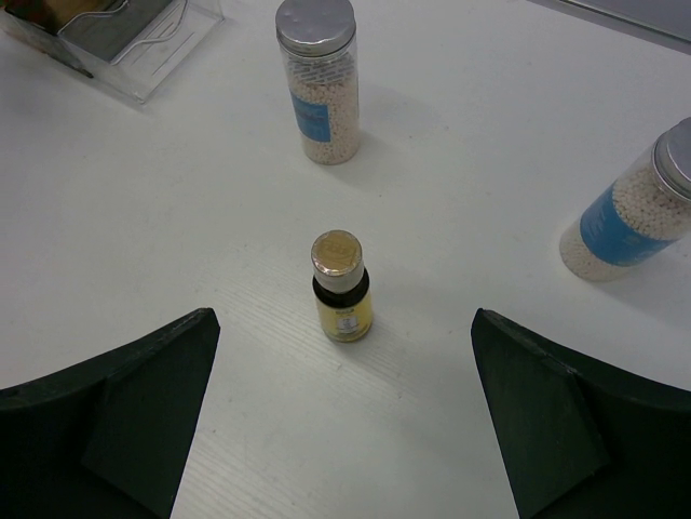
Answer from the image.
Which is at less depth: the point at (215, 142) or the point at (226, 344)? The point at (226, 344).
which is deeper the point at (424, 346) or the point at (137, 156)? The point at (137, 156).
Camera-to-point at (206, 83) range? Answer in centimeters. Approx. 47.4 centimeters.
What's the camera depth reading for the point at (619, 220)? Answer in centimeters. Approx. 29.5 centimeters.
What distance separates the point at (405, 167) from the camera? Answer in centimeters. Approx. 42.1 centimeters.
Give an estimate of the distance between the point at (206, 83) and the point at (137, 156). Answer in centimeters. Approx. 11.3 centimeters.
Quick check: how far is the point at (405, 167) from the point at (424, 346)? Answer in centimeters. Approx. 17.6 centimeters.
